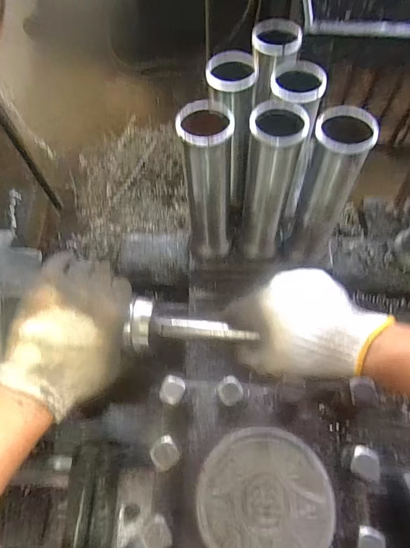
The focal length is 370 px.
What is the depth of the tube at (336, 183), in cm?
39.2
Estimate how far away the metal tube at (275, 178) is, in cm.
40.0
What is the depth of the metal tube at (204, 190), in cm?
40.4
